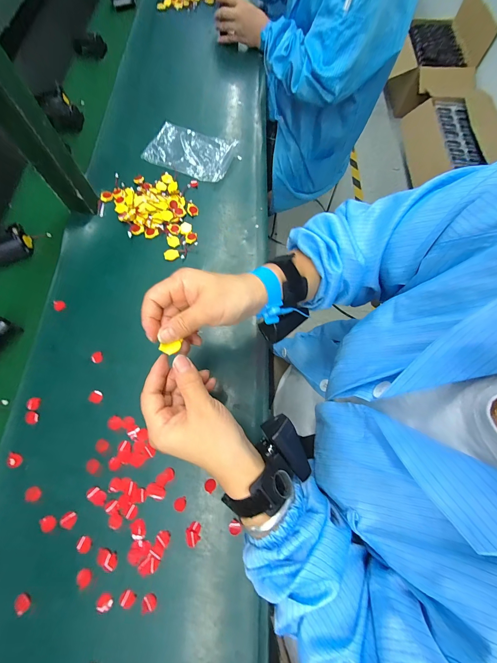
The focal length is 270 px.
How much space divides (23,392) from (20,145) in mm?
346

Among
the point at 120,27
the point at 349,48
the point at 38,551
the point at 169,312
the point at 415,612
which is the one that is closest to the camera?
the point at 415,612

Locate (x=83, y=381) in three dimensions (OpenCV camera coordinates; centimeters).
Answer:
(-24.0, 7.3, 39.1)

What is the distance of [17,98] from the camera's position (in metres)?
0.327

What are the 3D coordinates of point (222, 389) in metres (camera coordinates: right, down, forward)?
(-0.039, 0.088, 0.403)

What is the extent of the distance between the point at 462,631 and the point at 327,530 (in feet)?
0.319

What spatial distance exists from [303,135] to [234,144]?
0.423 m

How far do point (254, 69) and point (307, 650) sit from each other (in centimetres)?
106.5

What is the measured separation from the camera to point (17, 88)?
0.327m

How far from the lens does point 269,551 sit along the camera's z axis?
9.28 inches

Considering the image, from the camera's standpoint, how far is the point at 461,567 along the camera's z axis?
0.158 meters

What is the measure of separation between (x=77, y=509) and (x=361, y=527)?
0.334m

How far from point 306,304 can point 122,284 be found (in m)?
0.304

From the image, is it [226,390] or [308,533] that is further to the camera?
[226,390]

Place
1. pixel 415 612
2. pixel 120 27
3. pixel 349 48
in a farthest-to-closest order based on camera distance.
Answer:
pixel 120 27
pixel 349 48
pixel 415 612

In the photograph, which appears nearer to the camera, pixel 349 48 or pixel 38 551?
pixel 38 551

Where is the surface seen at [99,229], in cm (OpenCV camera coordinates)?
(-26.9, -18.4, 48.5)

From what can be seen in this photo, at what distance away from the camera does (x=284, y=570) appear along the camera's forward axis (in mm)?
228

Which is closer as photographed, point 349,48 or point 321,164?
point 349,48

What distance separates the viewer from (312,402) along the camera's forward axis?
426mm

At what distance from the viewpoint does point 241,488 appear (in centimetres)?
24.4

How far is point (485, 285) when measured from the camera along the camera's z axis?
8.15 inches

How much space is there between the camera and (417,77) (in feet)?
5.082
